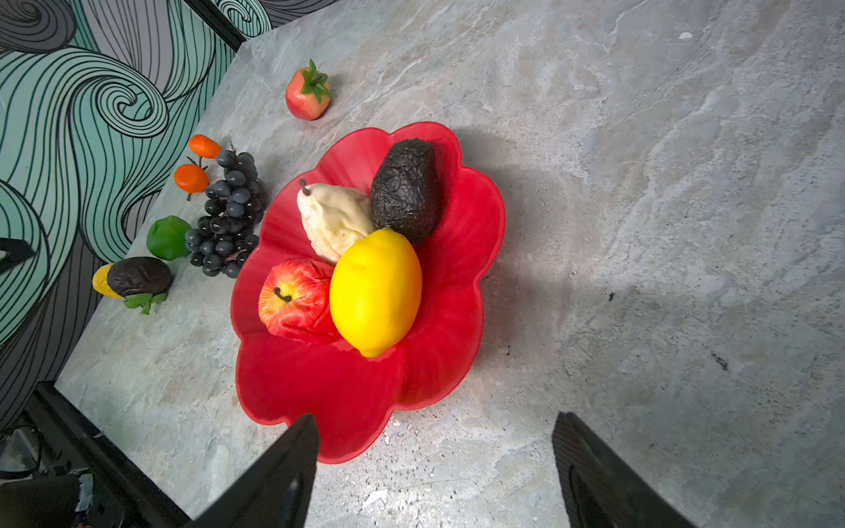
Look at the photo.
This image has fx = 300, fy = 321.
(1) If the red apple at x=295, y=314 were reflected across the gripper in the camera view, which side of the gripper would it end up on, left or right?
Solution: right
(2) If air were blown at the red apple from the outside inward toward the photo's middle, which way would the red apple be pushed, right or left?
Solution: right
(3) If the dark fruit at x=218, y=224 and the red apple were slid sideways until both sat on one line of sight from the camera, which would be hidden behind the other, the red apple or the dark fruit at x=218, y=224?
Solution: the dark fruit
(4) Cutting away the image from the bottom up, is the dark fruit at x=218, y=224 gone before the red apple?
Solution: no
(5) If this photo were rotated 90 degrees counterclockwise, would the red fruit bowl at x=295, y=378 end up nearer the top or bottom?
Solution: bottom
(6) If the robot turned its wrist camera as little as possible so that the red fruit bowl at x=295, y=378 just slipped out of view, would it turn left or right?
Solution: right
